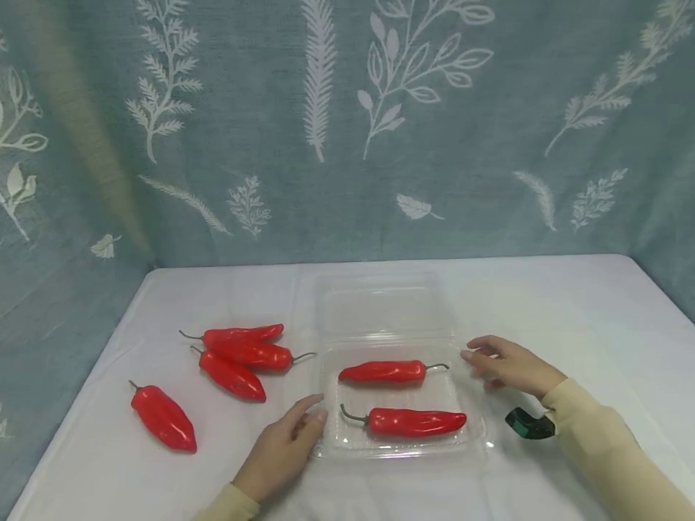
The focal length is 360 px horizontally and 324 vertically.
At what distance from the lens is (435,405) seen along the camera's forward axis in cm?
51.1

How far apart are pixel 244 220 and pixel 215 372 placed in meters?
0.292

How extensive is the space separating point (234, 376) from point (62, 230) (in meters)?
0.321

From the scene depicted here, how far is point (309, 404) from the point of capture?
46.6 cm

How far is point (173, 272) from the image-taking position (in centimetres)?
73.2

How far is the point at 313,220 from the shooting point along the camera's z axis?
661mm

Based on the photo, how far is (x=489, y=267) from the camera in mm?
714

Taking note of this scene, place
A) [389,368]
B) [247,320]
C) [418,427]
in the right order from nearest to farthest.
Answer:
1. [418,427]
2. [389,368]
3. [247,320]

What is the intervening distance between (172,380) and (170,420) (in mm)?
70

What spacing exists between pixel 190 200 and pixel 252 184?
119 millimetres

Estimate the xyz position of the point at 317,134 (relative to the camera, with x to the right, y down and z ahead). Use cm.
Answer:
(-4.4, -20.6, 52.3)

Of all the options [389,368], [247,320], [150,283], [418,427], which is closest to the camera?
[418,427]

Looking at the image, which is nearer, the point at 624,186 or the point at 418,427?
the point at 418,427

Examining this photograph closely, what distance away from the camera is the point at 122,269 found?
2.084 ft

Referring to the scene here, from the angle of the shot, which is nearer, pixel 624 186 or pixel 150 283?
pixel 624 186

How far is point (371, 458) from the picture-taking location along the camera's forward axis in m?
0.464

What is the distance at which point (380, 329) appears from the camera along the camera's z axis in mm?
592

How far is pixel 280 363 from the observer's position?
540 millimetres

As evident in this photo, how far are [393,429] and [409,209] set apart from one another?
39.9 cm

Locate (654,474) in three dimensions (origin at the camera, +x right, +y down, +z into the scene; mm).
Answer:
(297, 230, 347)

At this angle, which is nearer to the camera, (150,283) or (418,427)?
(418,427)

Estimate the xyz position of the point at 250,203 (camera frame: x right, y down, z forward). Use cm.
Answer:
(-16.9, -11.2, 62.7)

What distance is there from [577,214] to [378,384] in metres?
0.507
